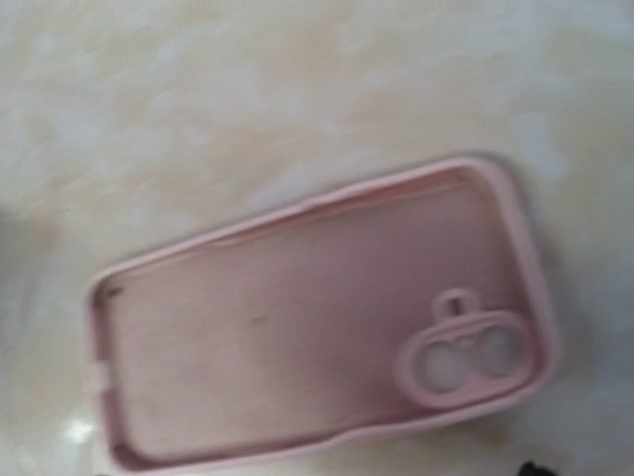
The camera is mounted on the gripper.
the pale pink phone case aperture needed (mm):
79
